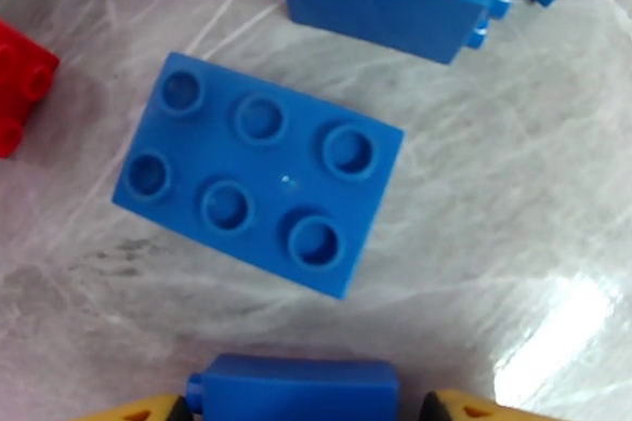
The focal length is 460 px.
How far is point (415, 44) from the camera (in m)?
0.093
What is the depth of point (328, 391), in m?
0.078
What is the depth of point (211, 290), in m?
0.098
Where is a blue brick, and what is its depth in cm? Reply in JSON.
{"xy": [272, 174], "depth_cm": 7.9}
